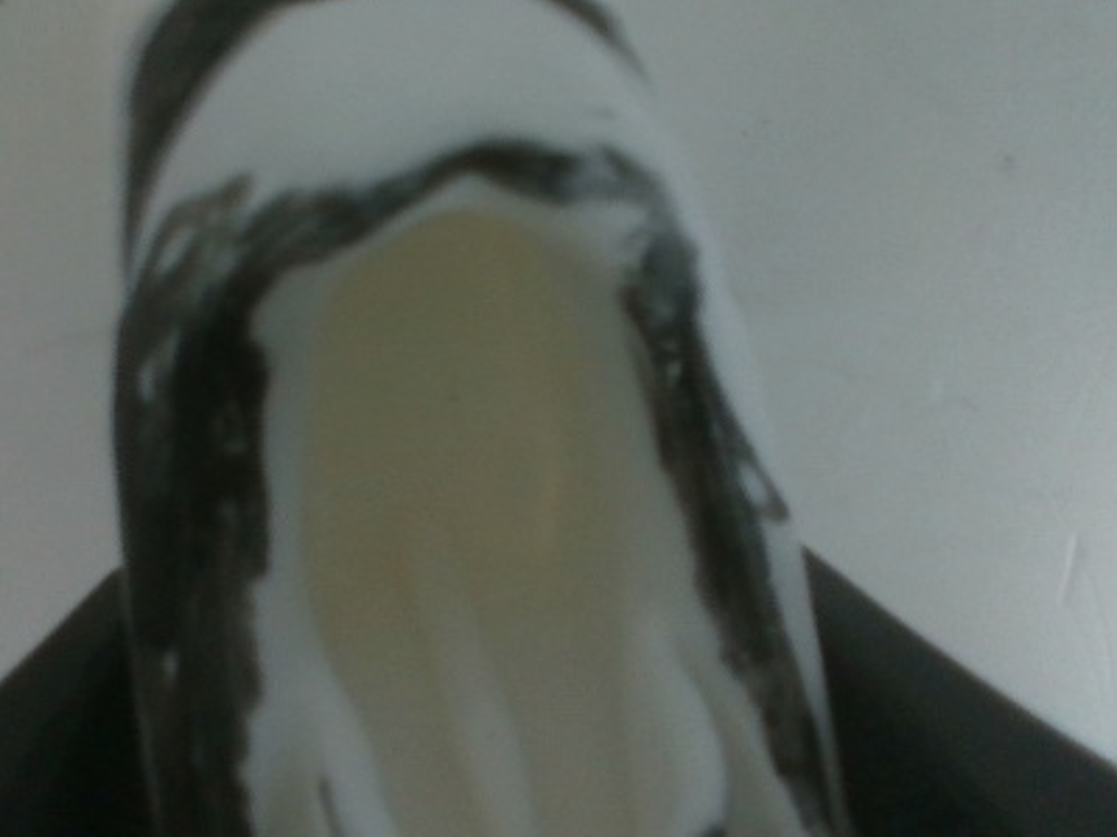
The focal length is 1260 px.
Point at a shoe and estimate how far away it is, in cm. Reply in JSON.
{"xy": [471, 639], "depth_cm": 10.3}
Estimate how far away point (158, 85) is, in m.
0.12
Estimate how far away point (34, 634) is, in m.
0.14
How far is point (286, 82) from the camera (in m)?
0.12
